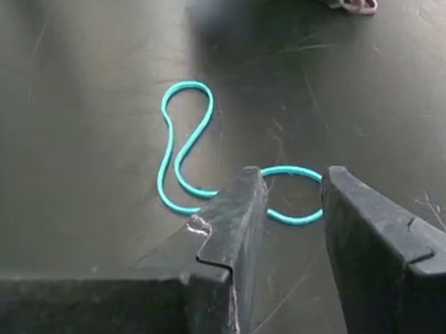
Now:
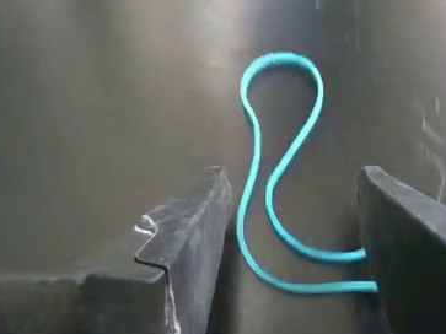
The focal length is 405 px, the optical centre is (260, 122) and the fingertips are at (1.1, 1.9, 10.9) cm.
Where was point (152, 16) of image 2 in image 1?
[101, 59]
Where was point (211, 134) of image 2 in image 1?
[142, 134]
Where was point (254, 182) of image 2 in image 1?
[168, 159]
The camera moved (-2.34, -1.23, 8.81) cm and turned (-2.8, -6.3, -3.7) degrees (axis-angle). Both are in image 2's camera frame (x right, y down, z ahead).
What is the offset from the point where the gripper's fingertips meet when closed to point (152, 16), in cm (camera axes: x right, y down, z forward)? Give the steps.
Match in image 1: (101, 59)
Lens distortion: small
Without the rotation = (101, 59) rotated by (2.8, 6.3, 3.7) degrees = (154, 33)
Parallax in y = 33 − 16 = 17 px
Pixels from centre = 33 − 122 = -89 px
Depth = (focal length × move down − pixels from centre × move ahead) / parallax = (405 × (-1.23) − (-89) × 8.81) / 17 = (-498.15 − (-784.09)) / 17 = 285.94 / 17 = 16.8 cm
Right of the camera = (x − centre x) × depth / focal length = (152 − 260) × 16.8 / 405 = -4.5 cm
Down from the camera = (y − centre y) × depth / focal length = (16 − 122) × 16.8 / 405 = -4.4 cm
Offset = (right, down, depth) − fingertips = (-4.5, -4.4, 16.8) − (1.1, 1.9, 10.9) = (-5.6, -6.3, 5.9) cm
Between the fingers? no
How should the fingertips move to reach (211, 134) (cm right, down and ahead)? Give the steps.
Match in image 1: (142, 134)
Lens distortion: small
Without the rotation = (142, 134) rotated by (2.8, 6.3, 3.7) degrees = (189, 108)
Parallax in y = 108 − 134 = -26 px
Pixels from centre = 108 − 122 = -14 px
Depth = (focal length × move down − pixels from centre × move ahead) / parallax = (405 × (-1.23) − (-14) × 8.81) / (-26) = (-498.15 − (-123.34)) / (-26) = -374.81 / (-26) = 14.4 cm
Right of the camera = (x − centre x) × depth / focal length = (211 − 260) × 14.4 / 405 = -1.7 cm
Down from the camera = (y − centre y) × depth / focal length = (134 − 122) × 14.4 / 405 = 0.4 cm
Offset = (right, down, depth) − fingertips = (-1.7, 0.4, 14.4) − (1.1, 1.9, 10.9) = (-2.8, -1.5, 3.5) cm
Between the fingers? no
